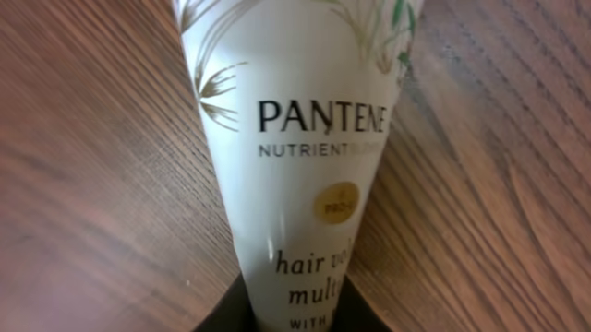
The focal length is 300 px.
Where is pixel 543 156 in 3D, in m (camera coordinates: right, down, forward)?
(0.098, -0.003, 0.115)

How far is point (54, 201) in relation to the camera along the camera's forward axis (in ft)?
0.51

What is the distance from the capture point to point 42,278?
0.18 metres

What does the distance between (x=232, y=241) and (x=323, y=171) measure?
0.10 m

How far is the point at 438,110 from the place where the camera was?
114 mm

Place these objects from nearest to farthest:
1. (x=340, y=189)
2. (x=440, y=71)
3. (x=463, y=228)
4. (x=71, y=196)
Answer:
1. (x=340, y=189)
2. (x=440, y=71)
3. (x=463, y=228)
4. (x=71, y=196)

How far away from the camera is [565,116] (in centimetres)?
10.9

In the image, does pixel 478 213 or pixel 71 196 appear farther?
pixel 71 196

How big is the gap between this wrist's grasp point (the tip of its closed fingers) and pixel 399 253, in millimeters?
68

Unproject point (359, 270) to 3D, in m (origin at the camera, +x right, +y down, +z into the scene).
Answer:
(0.033, 0.052, 0.147)

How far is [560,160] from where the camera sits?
0.377 ft

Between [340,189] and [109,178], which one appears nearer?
[340,189]

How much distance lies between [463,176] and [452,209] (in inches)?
0.62

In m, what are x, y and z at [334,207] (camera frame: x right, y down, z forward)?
(0.009, 0.009, 0.063)

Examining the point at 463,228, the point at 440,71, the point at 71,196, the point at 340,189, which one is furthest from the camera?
the point at 71,196

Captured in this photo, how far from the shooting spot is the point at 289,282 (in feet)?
0.21

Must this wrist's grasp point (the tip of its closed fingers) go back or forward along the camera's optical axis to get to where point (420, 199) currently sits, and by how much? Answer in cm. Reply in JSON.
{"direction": "forward", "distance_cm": 3.4}

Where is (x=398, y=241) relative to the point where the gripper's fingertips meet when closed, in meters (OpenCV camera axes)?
(0.049, 0.000, 0.043)

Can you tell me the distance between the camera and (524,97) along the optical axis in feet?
0.35

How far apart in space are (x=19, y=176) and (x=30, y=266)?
0.200ft

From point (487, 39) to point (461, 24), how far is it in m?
0.01

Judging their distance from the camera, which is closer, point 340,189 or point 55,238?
point 340,189

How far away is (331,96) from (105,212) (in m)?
0.14

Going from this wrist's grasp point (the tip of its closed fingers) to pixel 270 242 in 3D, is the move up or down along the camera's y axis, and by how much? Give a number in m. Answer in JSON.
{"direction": "up", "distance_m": 0.019}

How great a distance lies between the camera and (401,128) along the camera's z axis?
0.12 metres

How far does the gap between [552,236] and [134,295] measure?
214mm

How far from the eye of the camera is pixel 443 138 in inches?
4.63
